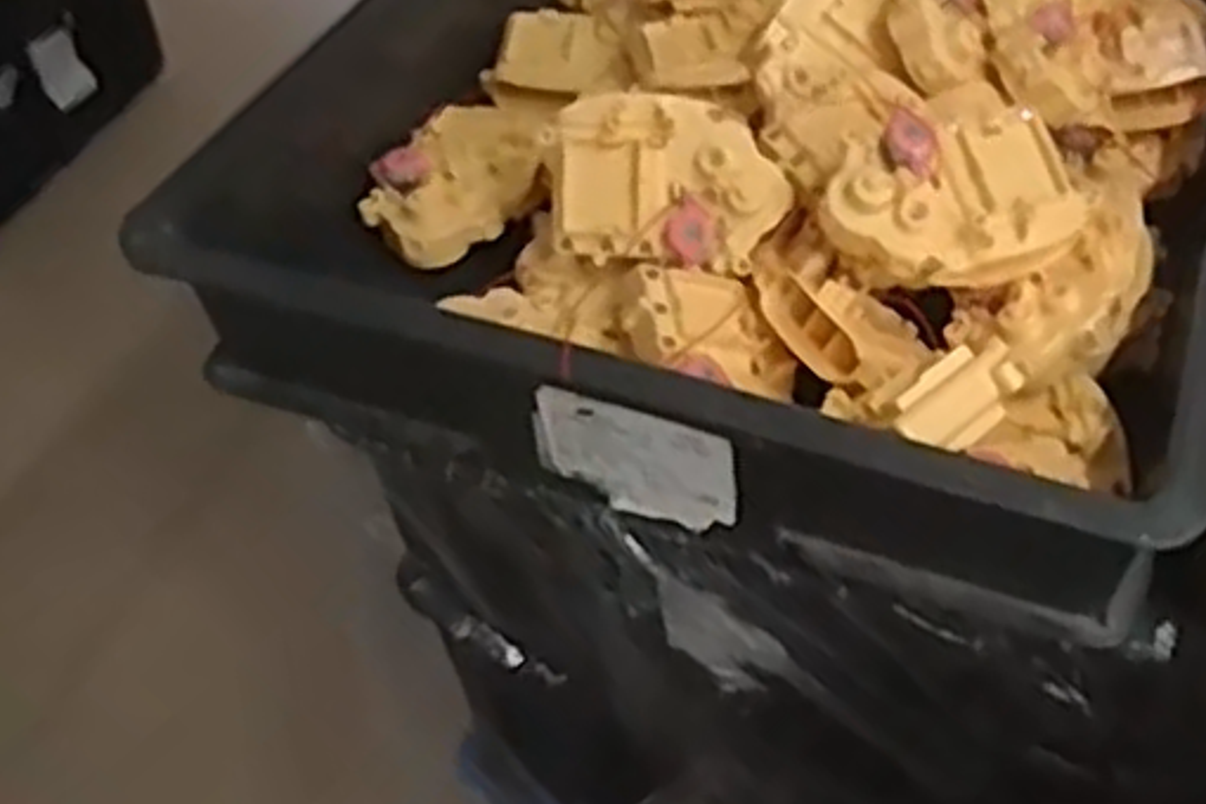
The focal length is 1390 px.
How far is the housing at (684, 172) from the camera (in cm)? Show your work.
Edge pixels: (547, 185), (790, 185)
Physical size ≈ 10.1 cm
Size in pixels = 790 - 547 = 243 px
Depth = focal length × physical size / size in pixels = 1390 × 10.1 / 243 = 57.8 cm
